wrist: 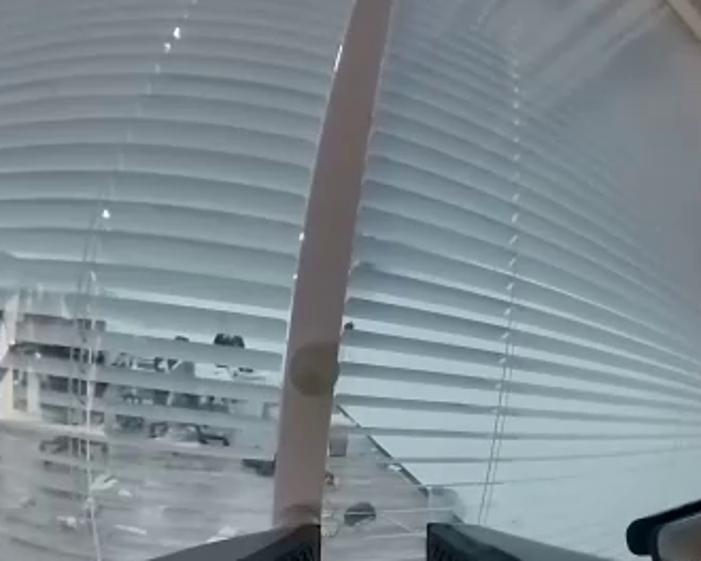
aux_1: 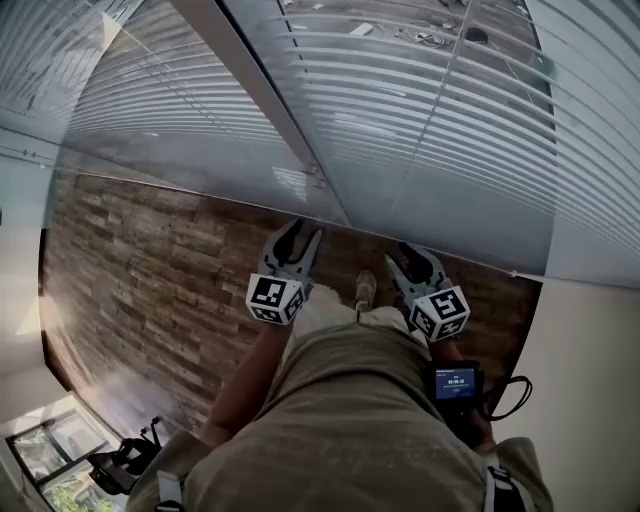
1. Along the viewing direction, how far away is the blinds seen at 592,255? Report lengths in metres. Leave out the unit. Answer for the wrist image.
0.304
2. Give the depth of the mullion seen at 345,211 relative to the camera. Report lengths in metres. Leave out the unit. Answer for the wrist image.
0.213
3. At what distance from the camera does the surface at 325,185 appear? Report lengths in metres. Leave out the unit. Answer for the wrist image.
0.212
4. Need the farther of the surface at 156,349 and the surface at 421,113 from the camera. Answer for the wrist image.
surface at 421,113
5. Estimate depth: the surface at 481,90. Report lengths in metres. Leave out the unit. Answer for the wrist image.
0.309
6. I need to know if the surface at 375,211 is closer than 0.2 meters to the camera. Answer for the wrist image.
no
